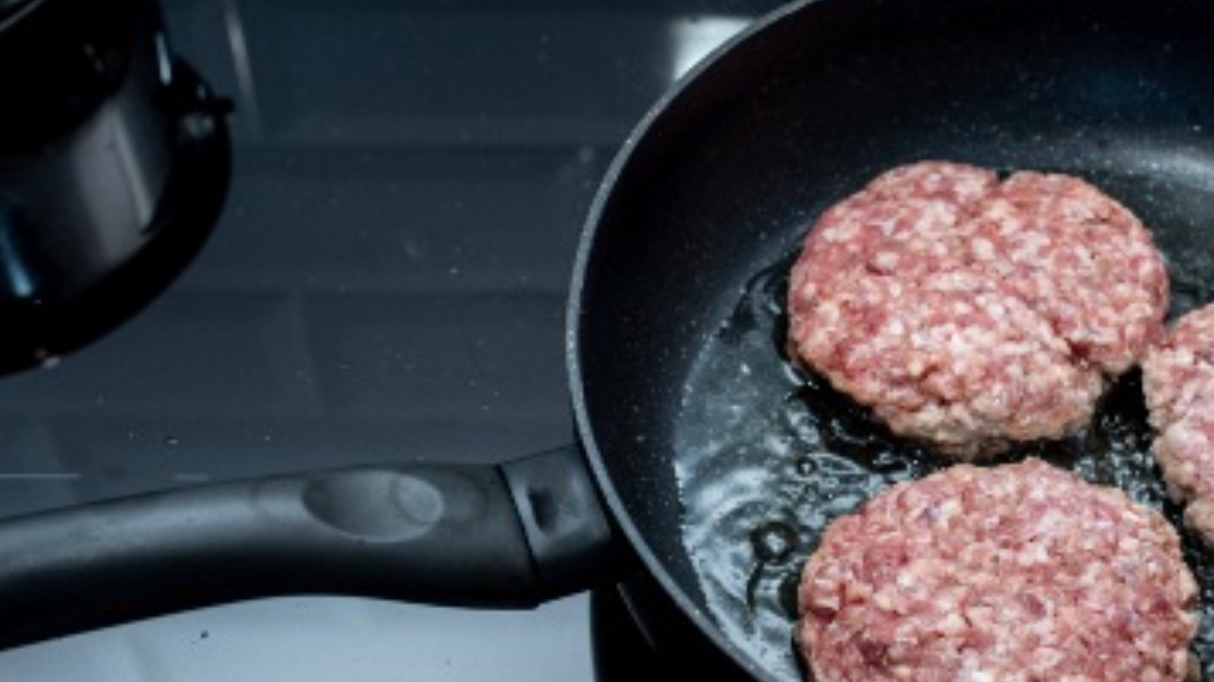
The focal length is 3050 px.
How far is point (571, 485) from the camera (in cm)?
67.9
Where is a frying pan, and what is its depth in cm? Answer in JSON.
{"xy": [731, 202], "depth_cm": 81.4}
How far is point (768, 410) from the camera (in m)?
0.776
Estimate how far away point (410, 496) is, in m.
0.662
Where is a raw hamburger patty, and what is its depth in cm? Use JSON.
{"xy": [1000, 625], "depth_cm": 70.4}
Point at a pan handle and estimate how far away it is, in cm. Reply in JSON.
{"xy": [134, 571], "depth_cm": 64.0}
